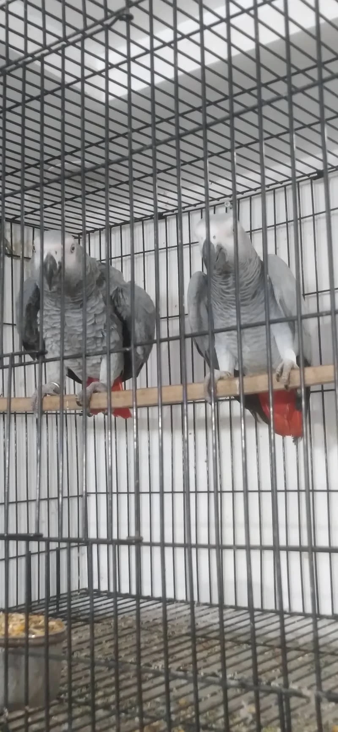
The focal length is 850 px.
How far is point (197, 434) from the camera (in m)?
1.29
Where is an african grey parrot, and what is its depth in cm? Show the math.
Pixel: (249, 315)
Edges: (211, 216), (295, 442)
Size in pixels = √((295 − 211)² + (442 − 216)²) = 241 px
Actual size ≈ 29.0 cm
Depth = focal length × actual size / size in pixels = 850 × 29.0 / 241 = 102.3 cm
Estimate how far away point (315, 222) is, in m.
1.20
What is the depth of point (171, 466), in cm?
130.5
